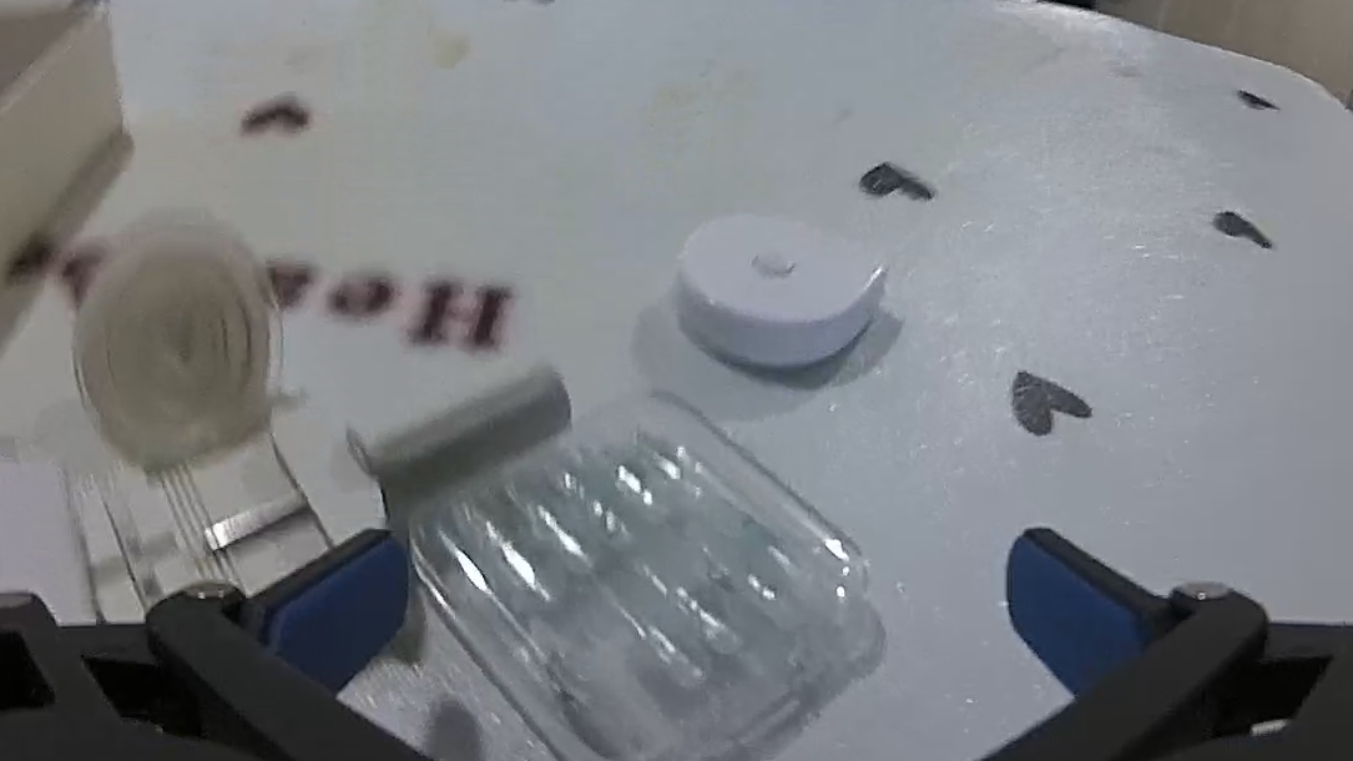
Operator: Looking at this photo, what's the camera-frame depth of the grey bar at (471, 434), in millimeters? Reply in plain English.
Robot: In camera coordinates, the grey bar at (471, 434) has a depth of 185 mm.
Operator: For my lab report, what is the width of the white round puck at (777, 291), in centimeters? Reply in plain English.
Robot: The white round puck at (777, 291) is roughly 5.8 cm across.
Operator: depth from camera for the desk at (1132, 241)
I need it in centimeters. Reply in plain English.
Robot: Looking through the camera, the desk at (1132, 241) is about 32.6 cm away.
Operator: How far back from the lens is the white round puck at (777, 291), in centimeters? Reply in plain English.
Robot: Relative to the camera, the white round puck at (777, 291) sits at a depth of 24.6 cm.
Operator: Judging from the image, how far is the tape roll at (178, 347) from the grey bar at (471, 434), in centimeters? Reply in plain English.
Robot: In the real scene, the tape roll at (178, 347) and the grey bar at (471, 434) are separated by 7.3 cm, point to point.
